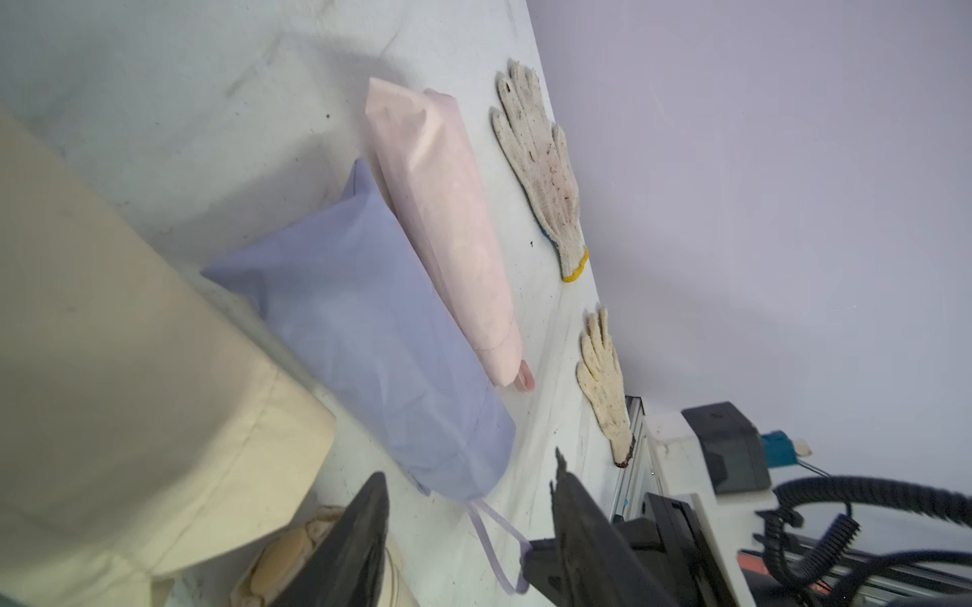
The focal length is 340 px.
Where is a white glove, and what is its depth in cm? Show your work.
Pixel: (531, 140)
Opposite edges: (501, 72), (587, 257)
Size in pixels = √((587 - 501)² + (257 - 72)²) = 204 px
Physical size ≈ 22.5 cm
Distance from the camera = focal length × physical size / size in pixels = 340 × 22.5 / 204 = 37.5 cm
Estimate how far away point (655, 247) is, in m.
0.500
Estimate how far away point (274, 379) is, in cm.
12.4
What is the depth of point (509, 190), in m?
0.324
